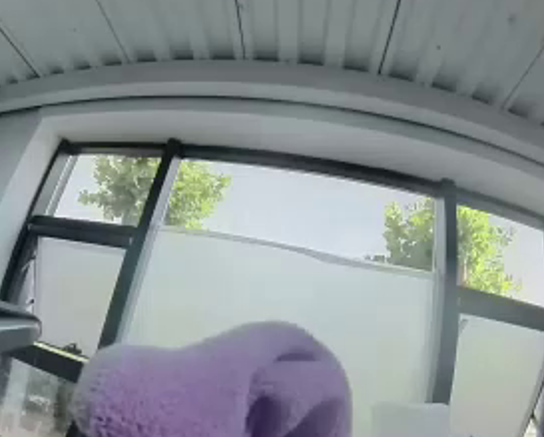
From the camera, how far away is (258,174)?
1979 millimetres

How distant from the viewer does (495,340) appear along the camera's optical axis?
1554 mm

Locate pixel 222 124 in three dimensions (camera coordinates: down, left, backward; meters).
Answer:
(-0.563, 0.283, -1.805)

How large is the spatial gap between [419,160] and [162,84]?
5.055 ft

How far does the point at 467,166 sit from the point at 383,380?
1298 mm

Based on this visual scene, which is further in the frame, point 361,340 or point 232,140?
point 232,140

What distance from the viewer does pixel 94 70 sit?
1.806 metres

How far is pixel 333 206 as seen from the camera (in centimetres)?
188.5

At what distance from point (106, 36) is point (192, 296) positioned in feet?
5.463

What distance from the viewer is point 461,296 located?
160.3 cm

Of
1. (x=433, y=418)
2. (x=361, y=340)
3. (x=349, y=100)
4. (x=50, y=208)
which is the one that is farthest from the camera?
(x=50, y=208)

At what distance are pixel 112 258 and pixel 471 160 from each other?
7.287 feet

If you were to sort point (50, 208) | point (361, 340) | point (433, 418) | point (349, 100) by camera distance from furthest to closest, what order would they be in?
point (50, 208)
point (349, 100)
point (361, 340)
point (433, 418)

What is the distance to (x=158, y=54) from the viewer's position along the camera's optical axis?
5.733ft

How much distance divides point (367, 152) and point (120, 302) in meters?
1.660

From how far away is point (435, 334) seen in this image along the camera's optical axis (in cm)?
149.5

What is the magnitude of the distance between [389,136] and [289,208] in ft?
2.267

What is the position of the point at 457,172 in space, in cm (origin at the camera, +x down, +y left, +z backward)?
(-31.4, -111.4, -177.2)

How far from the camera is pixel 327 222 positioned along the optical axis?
6.021 feet

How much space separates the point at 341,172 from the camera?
1927mm

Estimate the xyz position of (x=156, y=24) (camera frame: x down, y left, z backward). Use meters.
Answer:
(-1.125, 0.597, -1.566)

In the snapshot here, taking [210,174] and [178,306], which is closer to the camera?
[178,306]
